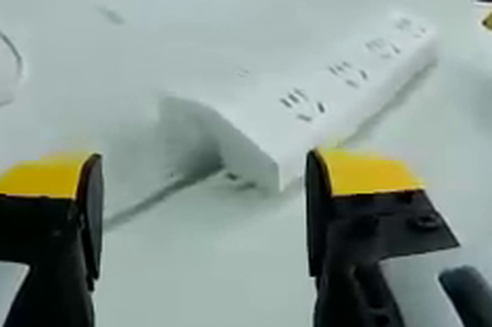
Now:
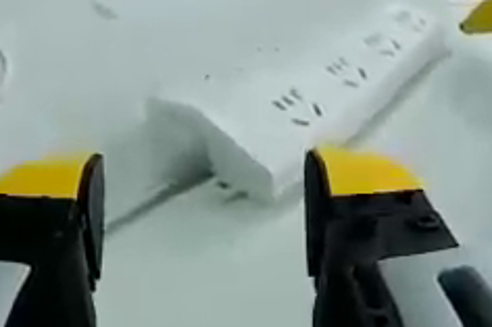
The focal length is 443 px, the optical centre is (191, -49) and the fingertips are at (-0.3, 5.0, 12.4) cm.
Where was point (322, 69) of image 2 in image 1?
[324, 71]
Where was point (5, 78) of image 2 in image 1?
[21, 77]
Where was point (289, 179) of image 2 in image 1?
[294, 171]
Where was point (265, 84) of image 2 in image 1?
[271, 85]
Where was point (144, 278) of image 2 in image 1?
[155, 265]
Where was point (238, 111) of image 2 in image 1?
[246, 108]
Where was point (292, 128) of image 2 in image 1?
[298, 123]
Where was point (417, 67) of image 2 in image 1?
[417, 70]
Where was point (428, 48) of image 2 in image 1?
[427, 54]
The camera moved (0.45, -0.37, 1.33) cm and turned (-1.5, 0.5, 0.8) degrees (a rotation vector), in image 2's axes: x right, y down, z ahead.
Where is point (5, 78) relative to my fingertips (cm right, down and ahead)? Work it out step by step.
Match in image 1: (21, 77)
Lens distortion: too large to triangulate
Depth: about 26.9 cm
Right of the camera: about -12.5 cm
Down from the camera: about 8.4 cm
Offset = (right, down, depth) - fingertips = (-12.5, 8.4, 26.9) - (-0.3, 5.0, 12.4) = (-12.2, 3.4, 14.5) cm
If I closed now, would that point be between the fingertips? no
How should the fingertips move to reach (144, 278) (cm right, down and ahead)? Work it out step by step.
Match in image 1: (155, 265)
Lens distortion: too large to triangulate
Depth: about 13.5 cm
Right of the camera: about -1.8 cm
Down from the camera: about 12.5 cm
Offset = (right, down, depth) - fingertips = (-1.8, 12.5, 13.5) - (-0.3, 5.0, 12.4) = (-1.5, 7.5, 1.1) cm
If I closed now, would that point be between the fingertips? no
